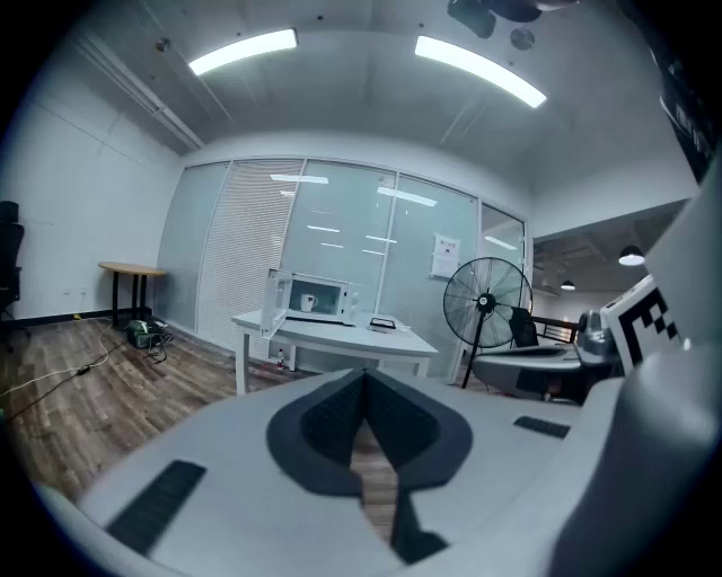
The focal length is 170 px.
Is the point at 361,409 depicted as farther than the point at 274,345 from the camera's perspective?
No

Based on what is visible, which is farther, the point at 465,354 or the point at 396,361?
the point at 465,354

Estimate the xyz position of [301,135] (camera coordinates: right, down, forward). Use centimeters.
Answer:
(-76.8, -193.5, 166.6)

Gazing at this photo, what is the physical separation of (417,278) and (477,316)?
2.279ft

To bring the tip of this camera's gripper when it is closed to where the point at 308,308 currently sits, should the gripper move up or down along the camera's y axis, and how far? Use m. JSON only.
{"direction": "down", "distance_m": 0.066}

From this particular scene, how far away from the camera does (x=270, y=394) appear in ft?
0.22

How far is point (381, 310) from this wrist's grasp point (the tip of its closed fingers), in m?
1.65

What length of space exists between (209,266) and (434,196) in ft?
9.25

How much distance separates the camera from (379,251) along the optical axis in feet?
5.66

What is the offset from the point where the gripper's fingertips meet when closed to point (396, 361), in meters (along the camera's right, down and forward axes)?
(0.150, 0.287, 0.631)

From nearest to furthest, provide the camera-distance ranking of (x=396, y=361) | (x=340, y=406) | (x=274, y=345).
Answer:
(x=340, y=406)
(x=396, y=361)
(x=274, y=345)

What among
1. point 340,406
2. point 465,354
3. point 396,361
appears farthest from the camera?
point 465,354

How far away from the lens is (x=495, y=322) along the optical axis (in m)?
1.27

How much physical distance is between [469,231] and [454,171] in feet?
2.67

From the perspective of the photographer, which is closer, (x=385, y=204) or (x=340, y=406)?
(x=340, y=406)

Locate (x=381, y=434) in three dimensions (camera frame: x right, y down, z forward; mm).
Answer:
(11, 85, 80)

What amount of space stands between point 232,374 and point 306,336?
1264mm

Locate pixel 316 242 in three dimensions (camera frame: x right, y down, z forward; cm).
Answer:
(-47.4, -46.5, 169.5)

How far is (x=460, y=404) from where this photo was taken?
0.06 meters

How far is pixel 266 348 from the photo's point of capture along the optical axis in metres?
1.66

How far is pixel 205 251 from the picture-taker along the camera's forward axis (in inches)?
64.68

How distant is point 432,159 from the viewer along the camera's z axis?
174.9 cm

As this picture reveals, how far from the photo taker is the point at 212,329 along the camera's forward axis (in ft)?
5.43

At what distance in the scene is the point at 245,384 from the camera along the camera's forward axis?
73.7cm

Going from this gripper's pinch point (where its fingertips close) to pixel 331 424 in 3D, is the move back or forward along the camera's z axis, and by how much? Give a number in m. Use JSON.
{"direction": "back", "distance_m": 0.040}

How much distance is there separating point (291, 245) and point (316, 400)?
1.84 meters

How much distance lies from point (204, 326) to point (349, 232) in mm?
2110
